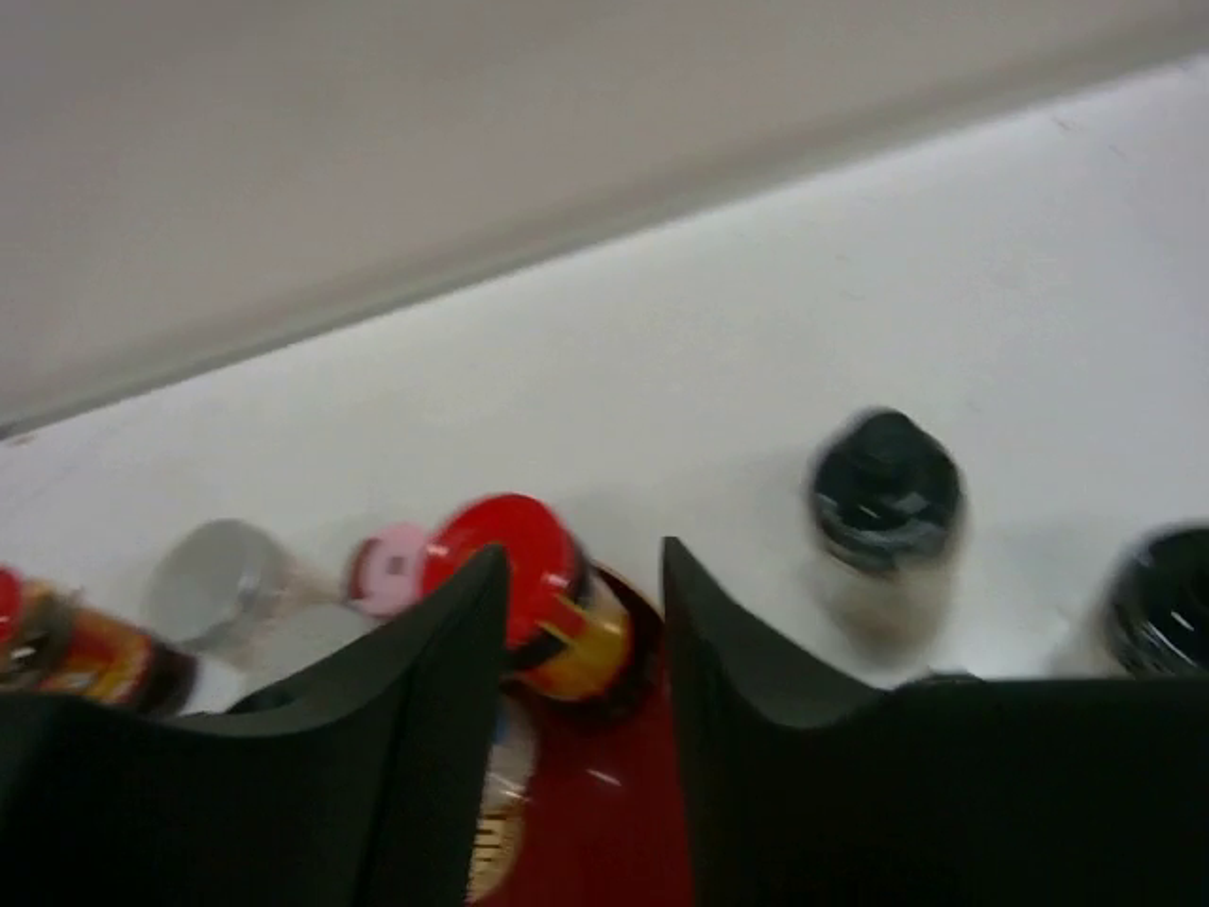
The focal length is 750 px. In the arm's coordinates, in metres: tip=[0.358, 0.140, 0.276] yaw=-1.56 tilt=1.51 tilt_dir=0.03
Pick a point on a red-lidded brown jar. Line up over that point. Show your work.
Red-lidded brown jar: at (61, 647)
Going straight down, the gripper lands at: (792, 801)
Gap right in the picture: about -0.369 m
Gap up in the picture: about 0.087 m
Picture right, in the arm's axes = (cos(yaw), sin(yaw)) = (cos(-1.56), sin(-1.56)) = (0.011, -1.000)
Picture up, in the arm's axes = (-sin(yaw), cos(yaw)) = (1.000, 0.011)
Move = gap right * picture right + gap up * picture up = -0.369 * (0.011, -1.000) + 0.087 * (1.000, 0.011) = (0.083, 0.370) m
Target = tip + move = (0.358, 0.140) + (0.083, 0.370) = (0.441, 0.510) m
Distance to move = sqrt(0.083^2 + 0.370^2) = 0.379 m
Lined up already (within 0.02 m)? 0.379 >= 0.02, so no
